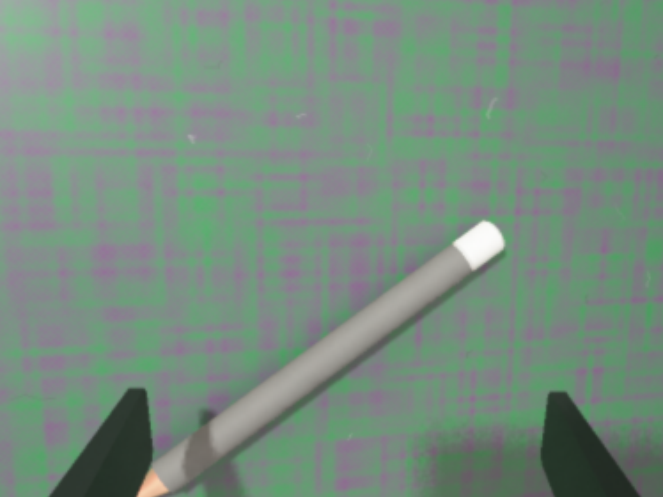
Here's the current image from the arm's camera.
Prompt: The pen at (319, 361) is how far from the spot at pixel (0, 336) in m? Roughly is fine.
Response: About 0.08 m apart.

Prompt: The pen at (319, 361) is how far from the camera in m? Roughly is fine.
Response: Looks like 0.19 m.

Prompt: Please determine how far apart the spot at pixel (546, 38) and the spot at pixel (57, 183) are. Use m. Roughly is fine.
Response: Looks like 0.13 m.

